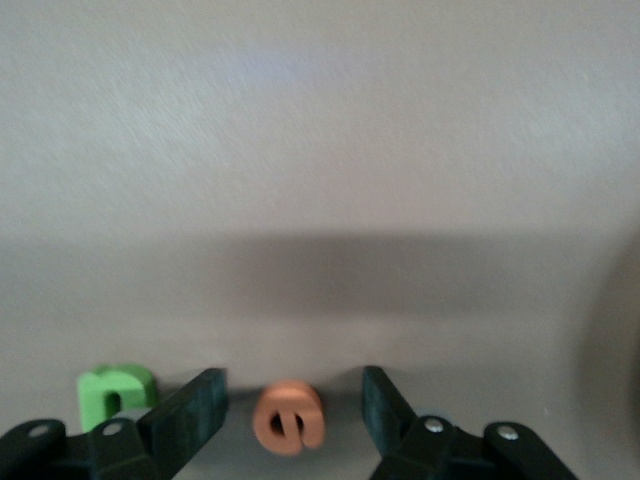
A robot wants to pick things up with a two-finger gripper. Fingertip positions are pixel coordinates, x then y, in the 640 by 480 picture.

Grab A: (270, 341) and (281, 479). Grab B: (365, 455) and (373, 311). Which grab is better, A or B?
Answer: A

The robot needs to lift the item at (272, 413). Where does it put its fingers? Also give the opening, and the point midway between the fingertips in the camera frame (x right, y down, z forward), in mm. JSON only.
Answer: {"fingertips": [[228, 408], [353, 413]], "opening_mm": 47, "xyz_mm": [-12, 64, 146]}

